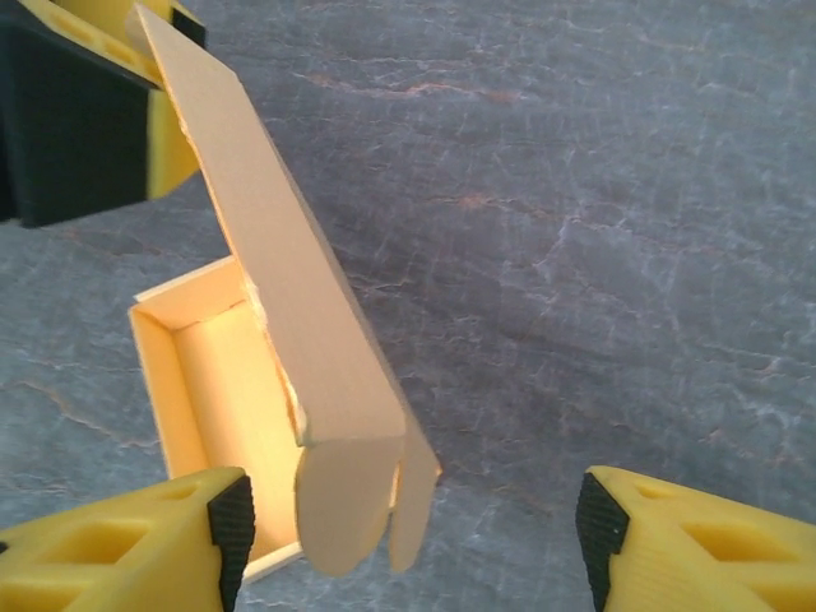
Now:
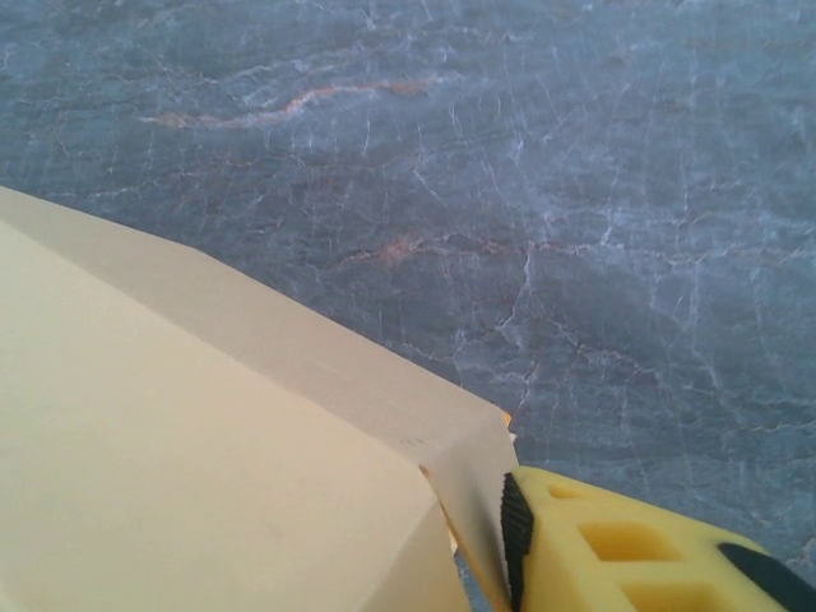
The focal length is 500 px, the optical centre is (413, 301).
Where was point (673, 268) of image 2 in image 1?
[662, 252]
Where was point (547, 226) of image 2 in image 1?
[581, 208]
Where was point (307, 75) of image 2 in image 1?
[426, 72]
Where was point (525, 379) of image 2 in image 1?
[547, 300]
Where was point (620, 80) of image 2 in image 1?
[650, 126]
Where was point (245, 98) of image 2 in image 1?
[376, 77]
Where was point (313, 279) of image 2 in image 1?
[407, 208]
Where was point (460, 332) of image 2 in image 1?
[507, 262]
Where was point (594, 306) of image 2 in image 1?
[603, 265]
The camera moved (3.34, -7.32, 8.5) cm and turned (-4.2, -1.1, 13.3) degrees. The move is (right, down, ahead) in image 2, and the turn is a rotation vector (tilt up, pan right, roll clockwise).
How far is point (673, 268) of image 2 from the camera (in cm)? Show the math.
In image 1: (662, 252)
Lens distortion: small
Corrected for the turn = (662, 252) rotated by (4.2, 1.1, -13.3) degrees = (655, 156)
Shift in y = 156 − 268 = -112 px
Pixels from centre = 156 − 301 = -145 px
Depth = (focal length × move down − pixels from centre × move ahead) / shift = (500 × (-7.32) − (-145) × 8.5) / (-112) = (-3660 − (-1232.5)) / (-112) = -2427.5 / (-112) = 21.7 cm
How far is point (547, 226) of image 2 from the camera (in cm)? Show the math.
In image 1: (581, 208)
Lens distortion: small
Corrected for the turn = (581, 208) rotated by (4.2, 1.1, -13.3) degrees = (564, 131)
Shift in y = 131 − 226 = -95 px
Pixels from centre = 131 − 301 = -170 px
Depth = (focal length × move down − pixels from centre × move ahead) / shift = (500 × (-7.32) − (-170) × 8.5) / (-95) = (-3660 − (-1445)) / (-95) = -2215 / (-95) = 23.3 cm
